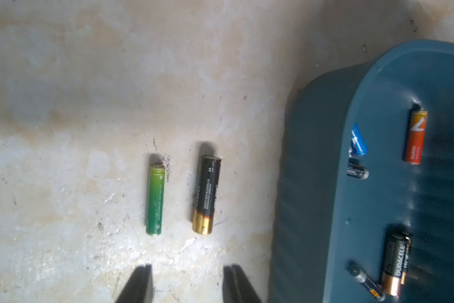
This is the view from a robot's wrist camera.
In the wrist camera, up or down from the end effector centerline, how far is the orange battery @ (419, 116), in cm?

Up 0.2 cm.

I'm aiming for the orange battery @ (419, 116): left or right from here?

Right.

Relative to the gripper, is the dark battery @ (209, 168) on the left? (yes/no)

No.

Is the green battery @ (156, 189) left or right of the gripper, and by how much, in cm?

Left 2.4 cm.

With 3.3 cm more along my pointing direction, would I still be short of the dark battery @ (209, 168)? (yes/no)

Yes.

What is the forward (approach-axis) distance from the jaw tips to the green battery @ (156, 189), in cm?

6.9 cm.

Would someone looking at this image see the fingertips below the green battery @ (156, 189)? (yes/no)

Yes.

